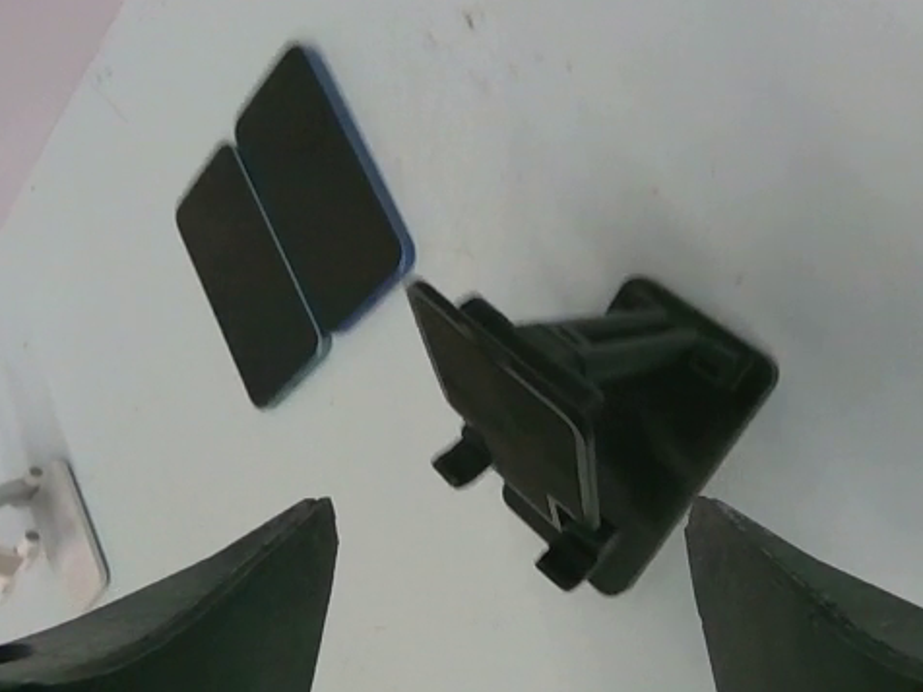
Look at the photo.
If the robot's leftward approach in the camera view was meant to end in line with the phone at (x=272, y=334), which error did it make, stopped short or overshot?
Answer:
stopped short
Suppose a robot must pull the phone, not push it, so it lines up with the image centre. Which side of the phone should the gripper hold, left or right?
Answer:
right
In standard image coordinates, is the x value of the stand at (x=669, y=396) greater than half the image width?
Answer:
yes
